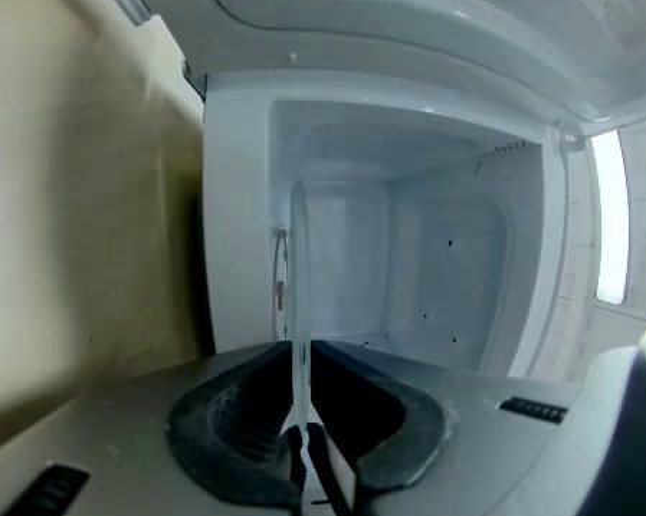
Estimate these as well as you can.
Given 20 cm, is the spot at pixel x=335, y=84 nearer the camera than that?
yes
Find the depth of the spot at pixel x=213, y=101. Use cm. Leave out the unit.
9.3
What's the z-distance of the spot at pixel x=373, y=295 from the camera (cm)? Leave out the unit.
36.9
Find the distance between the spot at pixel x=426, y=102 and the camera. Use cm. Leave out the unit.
11.0
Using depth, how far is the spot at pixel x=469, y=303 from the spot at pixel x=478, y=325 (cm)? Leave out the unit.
2.1
